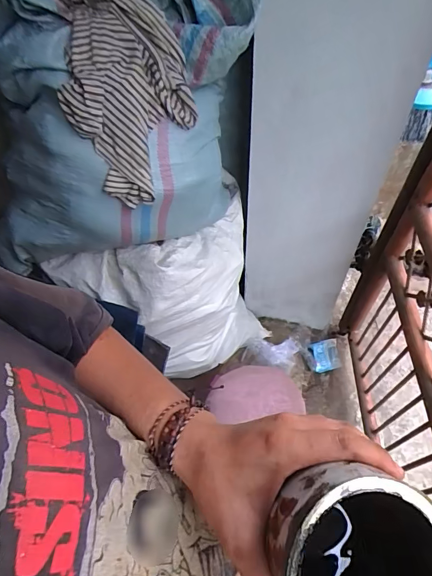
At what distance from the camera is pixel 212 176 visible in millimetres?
817

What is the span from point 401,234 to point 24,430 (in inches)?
39.25

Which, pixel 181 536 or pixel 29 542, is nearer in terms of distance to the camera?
pixel 29 542

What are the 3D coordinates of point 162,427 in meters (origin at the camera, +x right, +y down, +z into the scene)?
(-0.040, 0.105, 0.291)

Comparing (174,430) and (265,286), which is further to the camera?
(265,286)

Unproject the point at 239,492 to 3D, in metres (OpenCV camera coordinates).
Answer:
(0.016, 0.130, 0.244)

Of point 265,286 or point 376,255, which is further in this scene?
point 265,286

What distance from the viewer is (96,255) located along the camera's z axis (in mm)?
915

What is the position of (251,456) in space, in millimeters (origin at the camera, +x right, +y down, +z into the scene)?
(24, 110, 248)

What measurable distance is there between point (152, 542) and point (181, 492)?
50mm

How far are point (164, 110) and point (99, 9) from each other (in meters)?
0.213

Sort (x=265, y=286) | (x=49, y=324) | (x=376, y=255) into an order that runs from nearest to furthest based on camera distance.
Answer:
1. (x=49, y=324)
2. (x=376, y=255)
3. (x=265, y=286)

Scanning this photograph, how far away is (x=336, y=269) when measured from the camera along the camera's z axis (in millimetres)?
1198

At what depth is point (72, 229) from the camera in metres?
0.777

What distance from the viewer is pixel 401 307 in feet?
3.112

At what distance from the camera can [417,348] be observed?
0.863 metres

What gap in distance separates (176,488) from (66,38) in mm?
729

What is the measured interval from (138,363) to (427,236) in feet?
2.445

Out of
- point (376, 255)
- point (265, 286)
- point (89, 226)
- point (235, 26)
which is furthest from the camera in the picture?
point (265, 286)

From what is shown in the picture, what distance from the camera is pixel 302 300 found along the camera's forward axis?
1.373 meters

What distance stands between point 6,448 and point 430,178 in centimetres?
91.7

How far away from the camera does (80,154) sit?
0.678 metres

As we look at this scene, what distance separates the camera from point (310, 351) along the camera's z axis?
4.865 ft
